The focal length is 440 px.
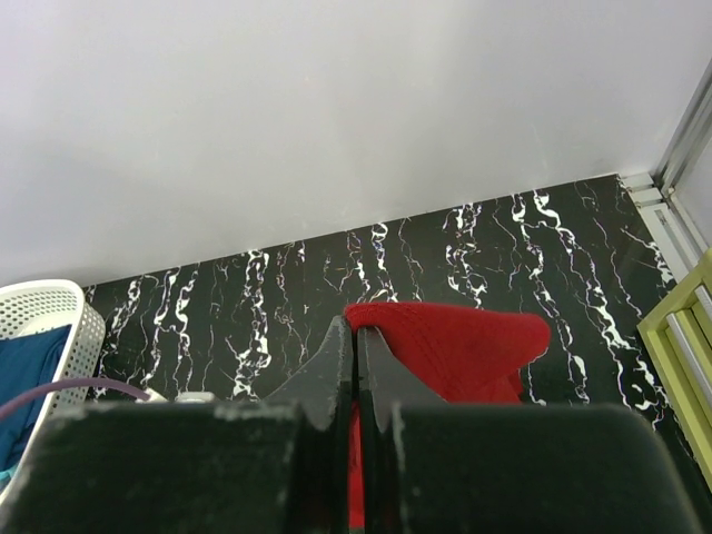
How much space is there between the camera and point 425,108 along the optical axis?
53.1 cm

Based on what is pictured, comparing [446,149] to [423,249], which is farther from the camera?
[423,249]

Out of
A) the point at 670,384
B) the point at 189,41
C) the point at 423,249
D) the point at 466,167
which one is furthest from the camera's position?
the point at 423,249

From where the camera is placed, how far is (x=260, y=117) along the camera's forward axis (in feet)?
1.706

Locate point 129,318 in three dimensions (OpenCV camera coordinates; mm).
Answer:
(-397, 81, 745)

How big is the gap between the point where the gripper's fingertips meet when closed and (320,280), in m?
0.544

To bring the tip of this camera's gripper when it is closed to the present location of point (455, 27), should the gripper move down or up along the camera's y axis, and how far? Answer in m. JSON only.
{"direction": "up", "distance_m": 0.272}

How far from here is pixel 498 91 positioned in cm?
51.9

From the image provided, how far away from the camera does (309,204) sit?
66.6cm

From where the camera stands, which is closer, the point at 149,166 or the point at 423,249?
the point at 149,166

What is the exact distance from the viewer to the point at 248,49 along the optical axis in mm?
447

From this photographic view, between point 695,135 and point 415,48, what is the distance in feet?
1.332

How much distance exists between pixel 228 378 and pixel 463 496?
658 mm

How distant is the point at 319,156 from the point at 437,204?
0.214 meters

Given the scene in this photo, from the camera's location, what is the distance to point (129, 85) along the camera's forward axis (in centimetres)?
46.9

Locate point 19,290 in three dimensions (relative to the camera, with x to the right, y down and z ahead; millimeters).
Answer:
(-577, 32, 728)

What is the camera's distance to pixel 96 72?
1.487ft

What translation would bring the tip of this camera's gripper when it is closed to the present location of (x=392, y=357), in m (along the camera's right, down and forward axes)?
(0.009, 0.001, -0.043)

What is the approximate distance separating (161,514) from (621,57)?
618 millimetres

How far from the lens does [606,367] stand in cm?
52.8

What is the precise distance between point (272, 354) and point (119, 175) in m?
0.323

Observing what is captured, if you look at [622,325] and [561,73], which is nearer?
[561,73]

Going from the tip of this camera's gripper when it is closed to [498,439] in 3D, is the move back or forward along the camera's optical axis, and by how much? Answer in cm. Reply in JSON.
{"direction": "back", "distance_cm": 11.7}

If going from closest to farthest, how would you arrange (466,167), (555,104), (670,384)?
(670,384) → (555,104) → (466,167)

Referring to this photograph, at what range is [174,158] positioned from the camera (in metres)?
0.562

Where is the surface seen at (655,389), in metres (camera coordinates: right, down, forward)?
(0.346, 0.138, 0.504)

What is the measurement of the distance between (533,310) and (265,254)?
43.4 centimetres
